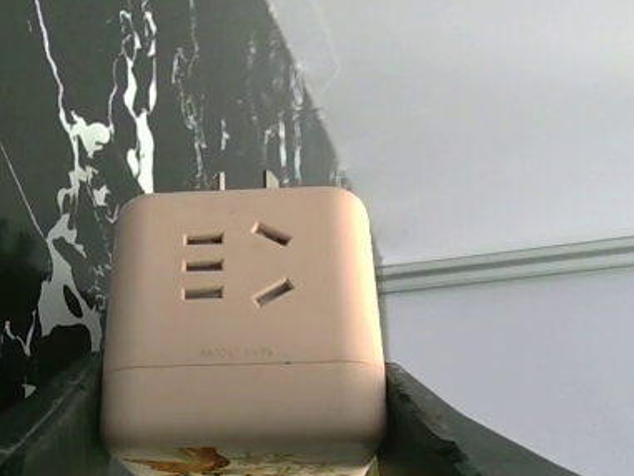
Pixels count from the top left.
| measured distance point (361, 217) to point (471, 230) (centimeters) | 61.6 |
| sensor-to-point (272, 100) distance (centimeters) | 38.1 |
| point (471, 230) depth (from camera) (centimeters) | 73.9 |
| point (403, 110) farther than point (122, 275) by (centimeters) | 39.3 |
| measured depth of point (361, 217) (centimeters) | 14.4 |
